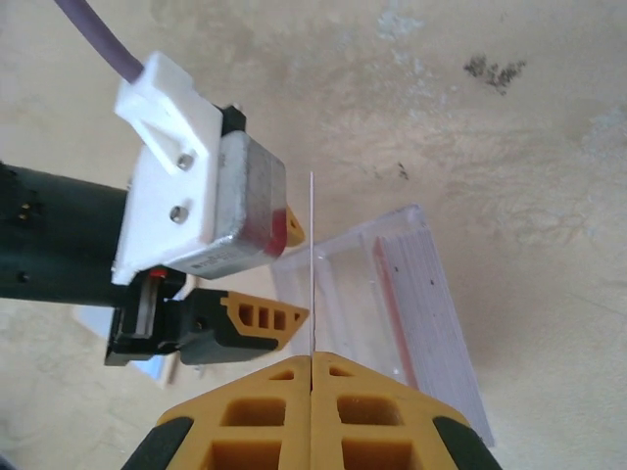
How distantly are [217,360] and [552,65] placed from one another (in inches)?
9.05

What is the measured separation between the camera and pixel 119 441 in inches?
14.54

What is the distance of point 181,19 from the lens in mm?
360

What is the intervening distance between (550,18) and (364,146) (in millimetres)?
120

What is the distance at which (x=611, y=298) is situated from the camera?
184 mm

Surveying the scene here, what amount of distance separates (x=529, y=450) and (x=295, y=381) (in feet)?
0.612

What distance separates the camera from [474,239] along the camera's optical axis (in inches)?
8.55

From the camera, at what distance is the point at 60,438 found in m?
0.423

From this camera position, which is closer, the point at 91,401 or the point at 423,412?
the point at 423,412

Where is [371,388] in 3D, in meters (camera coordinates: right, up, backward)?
(0.012, -0.030, -0.074)

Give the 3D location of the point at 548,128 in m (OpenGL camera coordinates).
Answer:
(0.125, 0.055, -0.202)

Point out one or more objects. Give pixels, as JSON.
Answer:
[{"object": "clear case", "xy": [435, 294]}]

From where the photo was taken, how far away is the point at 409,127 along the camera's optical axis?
0.241 m

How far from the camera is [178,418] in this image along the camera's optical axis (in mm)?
64

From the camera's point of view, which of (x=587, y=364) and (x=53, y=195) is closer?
(x=53, y=195)

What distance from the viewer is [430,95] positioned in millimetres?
235

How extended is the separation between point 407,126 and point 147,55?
288 millimetres

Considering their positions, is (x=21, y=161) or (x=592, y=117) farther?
(x=21, y=161)
